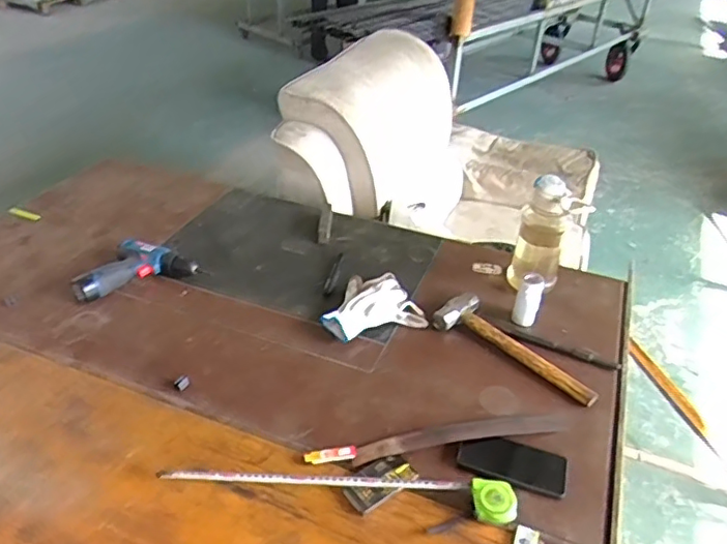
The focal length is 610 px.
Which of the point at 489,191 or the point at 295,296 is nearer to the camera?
the point at 295,296

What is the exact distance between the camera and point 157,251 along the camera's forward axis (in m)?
1.231

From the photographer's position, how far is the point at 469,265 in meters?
1.329

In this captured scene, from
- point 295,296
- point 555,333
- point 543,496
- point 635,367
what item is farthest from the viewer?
point 635,367

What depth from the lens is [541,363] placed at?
1.066m

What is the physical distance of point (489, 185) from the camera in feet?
7.586

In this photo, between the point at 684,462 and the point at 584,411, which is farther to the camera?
the point at 684,462

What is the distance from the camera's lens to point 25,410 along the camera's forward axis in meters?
0.949

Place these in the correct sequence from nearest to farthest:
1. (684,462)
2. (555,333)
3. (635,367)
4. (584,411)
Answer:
(584,411) < (555,333) < (684,462) < (635,367)

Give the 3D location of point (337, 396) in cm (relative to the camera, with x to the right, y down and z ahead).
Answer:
(-4.4, 21.0, 102.2)

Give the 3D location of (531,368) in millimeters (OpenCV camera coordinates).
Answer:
(299, 172, 1082)

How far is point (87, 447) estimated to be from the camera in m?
0.902

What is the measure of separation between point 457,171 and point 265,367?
1.493 m

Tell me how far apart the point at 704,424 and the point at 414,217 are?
4.222 feet

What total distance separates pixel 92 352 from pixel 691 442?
1801mm

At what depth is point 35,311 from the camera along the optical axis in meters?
1.141

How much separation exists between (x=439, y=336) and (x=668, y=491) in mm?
1091

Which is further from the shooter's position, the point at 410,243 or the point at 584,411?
the point at 410,243

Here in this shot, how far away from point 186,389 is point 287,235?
51.0 cm

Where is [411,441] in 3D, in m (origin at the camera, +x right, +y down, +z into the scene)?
(0.072, 0.253, 0.910)

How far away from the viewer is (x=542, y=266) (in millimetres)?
1253

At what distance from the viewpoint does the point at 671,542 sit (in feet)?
5.340

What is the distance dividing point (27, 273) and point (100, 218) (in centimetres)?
19.7
